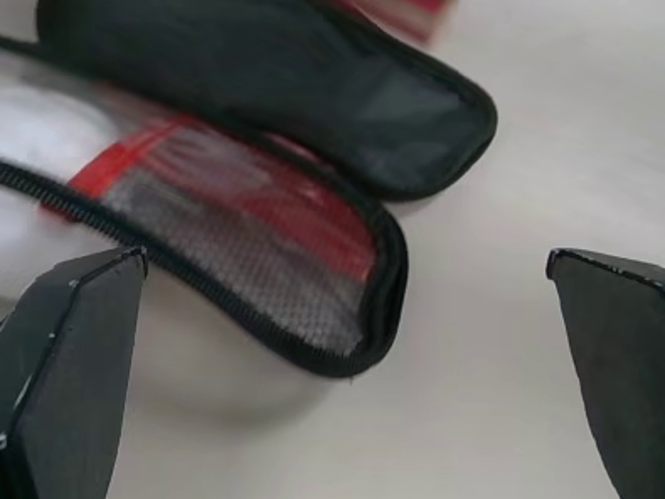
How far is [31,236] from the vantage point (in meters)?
0.206

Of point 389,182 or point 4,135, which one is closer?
point 4,135

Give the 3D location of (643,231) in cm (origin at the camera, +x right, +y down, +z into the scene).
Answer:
(13.9, -0.8, 30.3)

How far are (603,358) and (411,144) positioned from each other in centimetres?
24.0

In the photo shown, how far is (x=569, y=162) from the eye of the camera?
330 mm

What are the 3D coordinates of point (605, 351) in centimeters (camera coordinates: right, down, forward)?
(3.6, 1.4, 9.1)

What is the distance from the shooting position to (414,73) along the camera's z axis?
36.0 cm

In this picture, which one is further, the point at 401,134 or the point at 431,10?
the point at 401,134

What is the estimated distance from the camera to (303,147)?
12.32 inches

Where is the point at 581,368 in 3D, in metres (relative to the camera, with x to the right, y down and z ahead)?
(0.035, 0.017, 0.097)

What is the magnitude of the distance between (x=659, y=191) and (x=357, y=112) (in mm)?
149

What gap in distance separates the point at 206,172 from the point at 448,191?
0.120 meters

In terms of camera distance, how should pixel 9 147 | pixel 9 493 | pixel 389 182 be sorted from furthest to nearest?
pixel 389 182 > pixel 9 147 > pixel 9 493

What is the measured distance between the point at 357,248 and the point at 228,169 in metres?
0.060

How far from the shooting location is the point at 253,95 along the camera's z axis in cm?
33.1

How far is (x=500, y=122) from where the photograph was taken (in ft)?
1.138

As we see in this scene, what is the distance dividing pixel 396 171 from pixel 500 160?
5.7 cm

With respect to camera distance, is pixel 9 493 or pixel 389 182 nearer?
pixel 9 493

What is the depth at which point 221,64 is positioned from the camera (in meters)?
0.340

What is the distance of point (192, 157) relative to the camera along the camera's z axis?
24.6 centimetres

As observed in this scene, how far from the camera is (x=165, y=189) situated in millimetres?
223

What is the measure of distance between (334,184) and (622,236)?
131 mm

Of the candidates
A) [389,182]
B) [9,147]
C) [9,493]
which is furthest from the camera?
[389,182]
